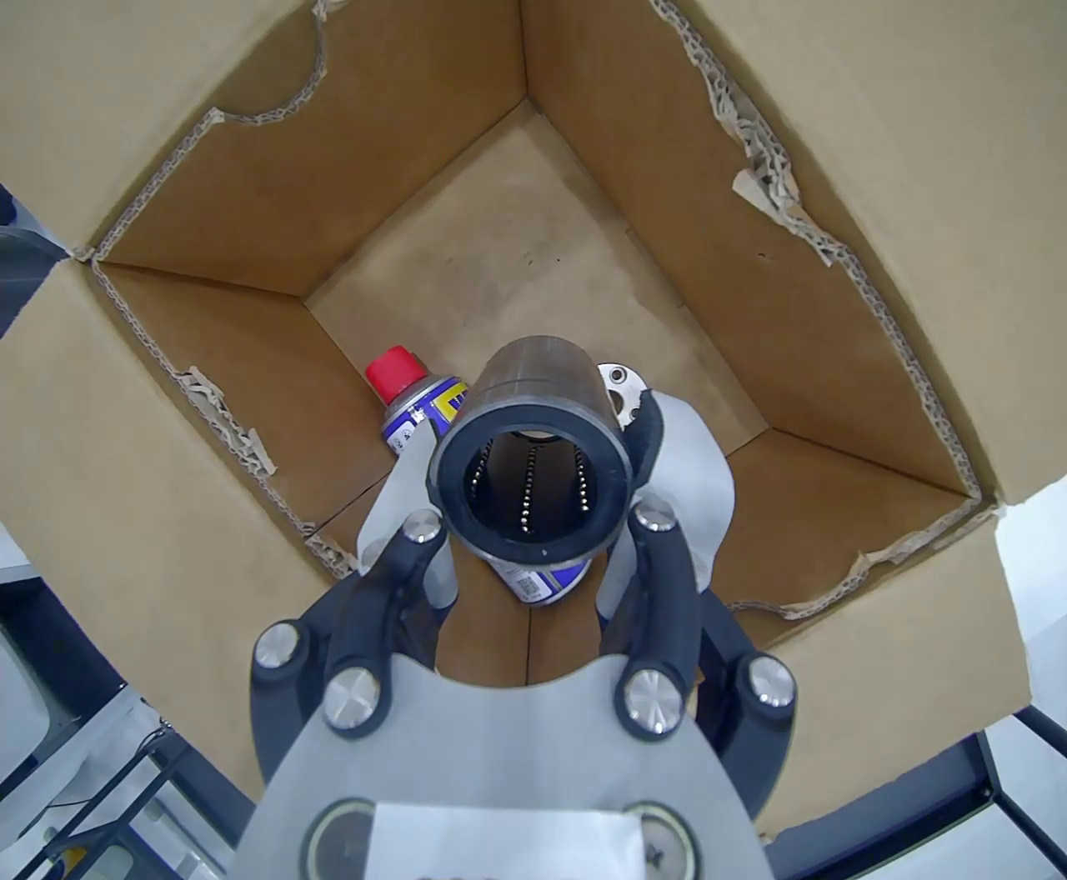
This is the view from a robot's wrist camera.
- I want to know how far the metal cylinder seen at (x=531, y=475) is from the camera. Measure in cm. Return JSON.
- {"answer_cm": 13.0}
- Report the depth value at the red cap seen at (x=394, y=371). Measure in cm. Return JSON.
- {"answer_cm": 25.7}
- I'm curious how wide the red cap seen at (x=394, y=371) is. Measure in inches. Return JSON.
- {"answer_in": 1.3}
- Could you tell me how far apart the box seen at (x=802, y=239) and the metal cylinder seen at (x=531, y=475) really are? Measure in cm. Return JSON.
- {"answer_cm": 13.1}
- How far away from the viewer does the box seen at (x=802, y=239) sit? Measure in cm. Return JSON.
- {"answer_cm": 13.7}
